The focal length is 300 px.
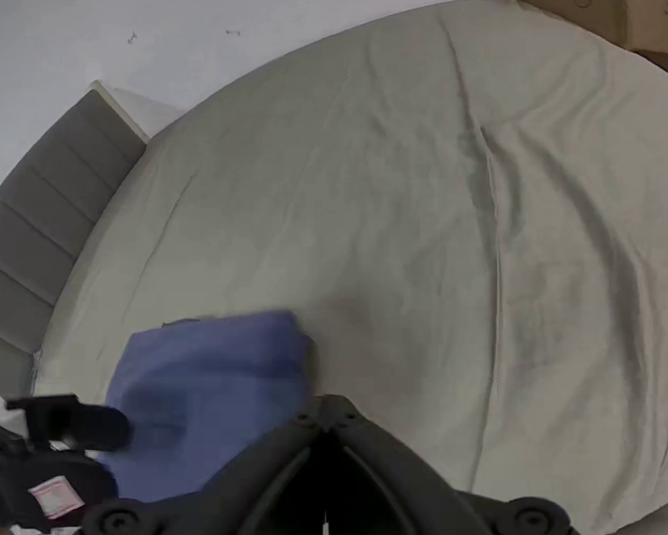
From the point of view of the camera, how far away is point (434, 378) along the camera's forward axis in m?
0.182

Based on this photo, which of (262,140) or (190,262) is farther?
(262,140)

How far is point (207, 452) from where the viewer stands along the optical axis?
0.198m

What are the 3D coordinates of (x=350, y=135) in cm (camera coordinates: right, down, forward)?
(2.3, -17.5, 37.4)

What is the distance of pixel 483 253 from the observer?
0.214 metres

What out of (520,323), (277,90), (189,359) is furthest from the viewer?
(277,90)

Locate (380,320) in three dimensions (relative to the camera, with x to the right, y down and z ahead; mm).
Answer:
(35, 39, 221)

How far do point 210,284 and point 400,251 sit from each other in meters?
0.213

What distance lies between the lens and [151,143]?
3.281ft

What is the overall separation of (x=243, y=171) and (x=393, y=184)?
256 millimetres

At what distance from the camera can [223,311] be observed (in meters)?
0.291

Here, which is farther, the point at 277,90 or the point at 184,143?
the point at 184,143

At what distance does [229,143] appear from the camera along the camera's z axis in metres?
0.540

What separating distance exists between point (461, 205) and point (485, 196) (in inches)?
0.93

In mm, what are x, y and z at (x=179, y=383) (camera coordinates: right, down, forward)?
(-145, 109, 245)

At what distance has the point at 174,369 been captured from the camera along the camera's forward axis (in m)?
0.254

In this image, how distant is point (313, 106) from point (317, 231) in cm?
30.4

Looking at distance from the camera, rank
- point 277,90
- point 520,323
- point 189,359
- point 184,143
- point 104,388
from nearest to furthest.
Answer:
1. point 520,323
2. point 189,359
3. point 104,388
4. point 277,90
5. point 184,143

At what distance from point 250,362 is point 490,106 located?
384 millimetres

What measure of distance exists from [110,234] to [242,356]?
61.4cm

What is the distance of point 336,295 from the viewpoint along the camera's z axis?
24.8cm

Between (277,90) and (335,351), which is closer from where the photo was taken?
(335,351)

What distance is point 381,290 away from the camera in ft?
0.768
